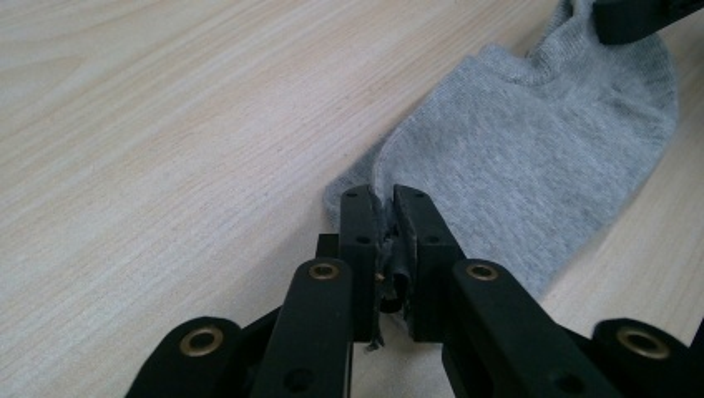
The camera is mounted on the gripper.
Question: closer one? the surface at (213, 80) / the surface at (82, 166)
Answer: surface at (82, 166)

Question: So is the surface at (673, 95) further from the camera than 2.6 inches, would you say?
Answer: Yep.

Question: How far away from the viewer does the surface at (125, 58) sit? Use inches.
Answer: 5.8

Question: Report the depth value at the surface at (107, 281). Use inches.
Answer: 4.3

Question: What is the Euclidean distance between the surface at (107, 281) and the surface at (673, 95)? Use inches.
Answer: 9.2

